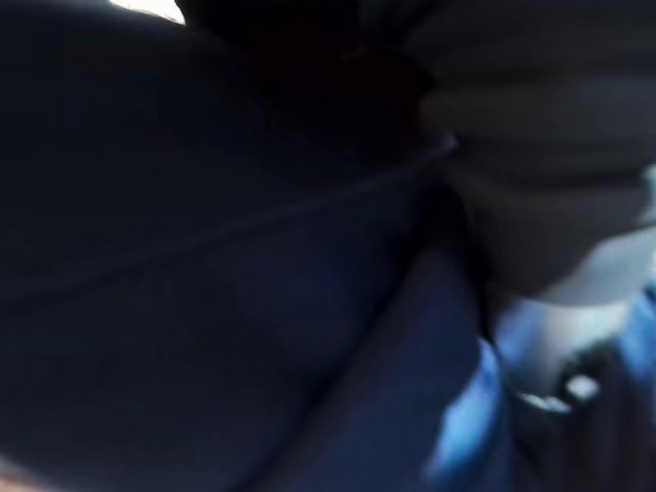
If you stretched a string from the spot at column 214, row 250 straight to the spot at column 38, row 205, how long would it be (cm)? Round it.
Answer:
~4 cm
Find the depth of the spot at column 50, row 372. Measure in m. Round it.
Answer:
~0.08 m
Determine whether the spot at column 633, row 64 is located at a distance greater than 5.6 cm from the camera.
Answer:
yep
